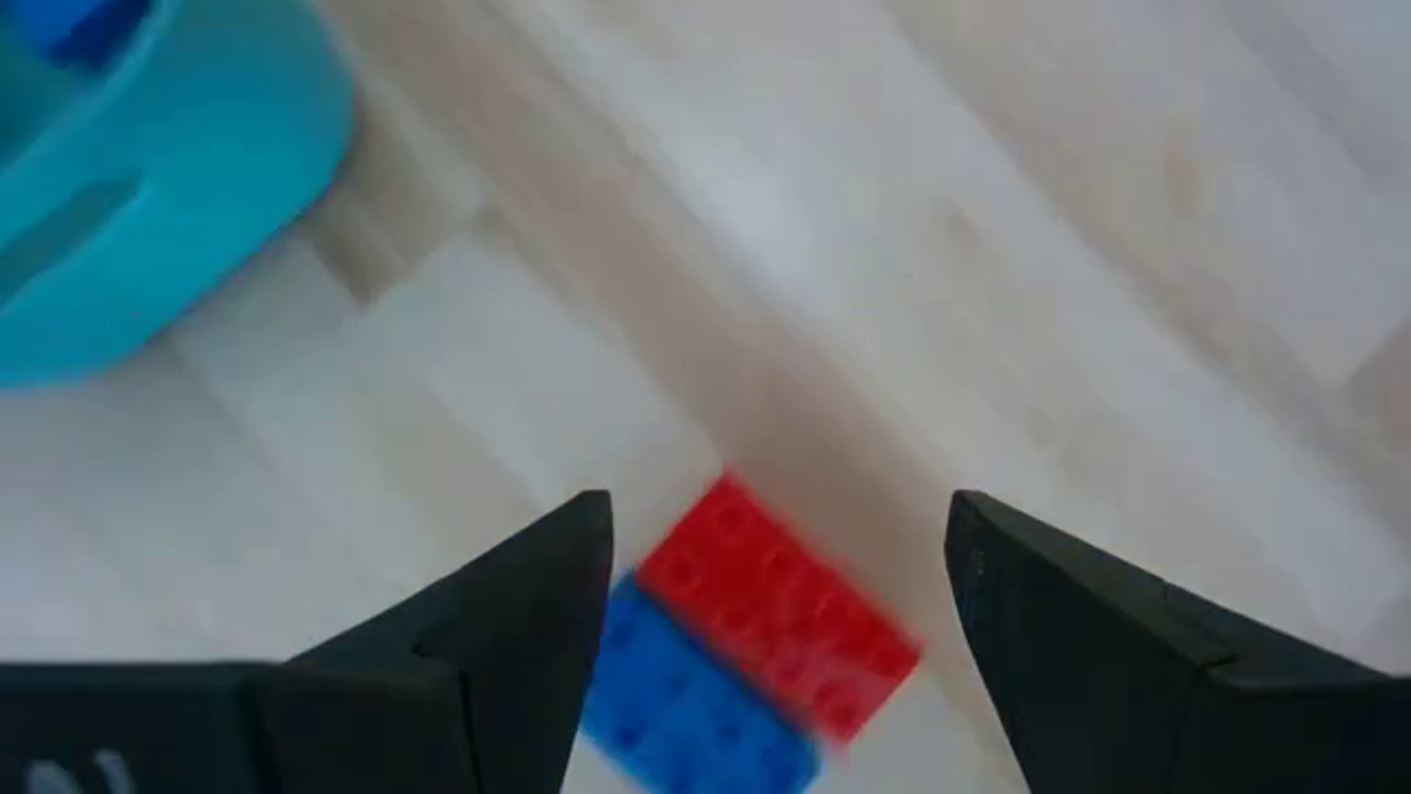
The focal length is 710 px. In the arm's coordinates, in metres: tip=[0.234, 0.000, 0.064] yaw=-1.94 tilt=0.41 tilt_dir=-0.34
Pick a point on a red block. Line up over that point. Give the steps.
Red block: at (757, 596)
Where the gripper would land: (761, 488)
Offset right in the image ≈ -0.002 m
Offset up in the image ≈ -0.022 m
Image right, in the arm's axes = (cos(yaw), sin(yaw)) = (cos(-1.94), sin(-1.94)) = (-0.361, -0.933)
Image up, in the arm's axes = (-sin(yaw), cos(yaw)) = (0.933, -0.361)
Move = offset right * image right + offset up * image up = -0.002 * (-0.361, -0.933) + (-0.022) * (0.933, -0.361) = (-0.020, 0.010) m
New position = tip + move = (0.234, 0.000) + (-0.020, 0.010) = (0.214, 0.010) m
Distance to move = sqrt((-0.020)^2 + 0.010^2) = 0.022 m
Already lined up (within 0.02 m)? 0.022 >= 0.02, so no
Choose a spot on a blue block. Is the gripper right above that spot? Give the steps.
Blue block: at (677, 717)
Where the gripper would land: (761, 488)
Offset right in the image ≈ -0.020 m
Offset up in the image ≈ -0.050 m
Image right, in the arm's axes = (cos(yaw), sin(yaw)) = (cos(-1.94), sin(-1.94)) = (-0.361, -0.933)
Image up, in the arm's axes = (-sin(yaw), cos(yaw)) = (0.933, -0.361)
Move = offset right * image right + offset up * image up = -0.020 * (-0.361, -0.933) + (-0.050) * (0.933, -0.361) = (-0.039, 0.037) m
New position = tip + move = (0.234, 0.000) + (-0.039, 0.037) = (0.195, 0.037) m
Distance to move = sqrt((-0.039)^2 + 0.037^2) = 0.054 m
Lined up (within 0.02 m)? 0.054 >= 0.02, so no
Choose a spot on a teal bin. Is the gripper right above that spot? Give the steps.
Teal bin: at (173, 151)
Where the gripper would land: (761, 488)
Offset right in the image ≈ -0.106 m
Offset up in the image ≈ 0.062 m
Image right, in the arm's axes = (cos(yaw), sin(yaw)) = (cos(-1.94), sin(-1.94)) = (-0.361, -0.933)
Image up, in the arm's axes = (-sin(yaw), cos(yaw)) = (0.933, -0.361)
Move = offset right * image right + offset up * image up = -0.106 * (-0.361, -0.933) + 0.062 * (0.933, -0.361) = (0.096, 0.077) m
New position = tip + move = (0.234, 0.000) + (0.096, 0.077) = (0.330, 0.077) m
Distance to move = sqrt(0.096^2 + 0.077^2) = 0.123 m
Lined up (within 0.02 m)? 0.123 >= 0.02, so no
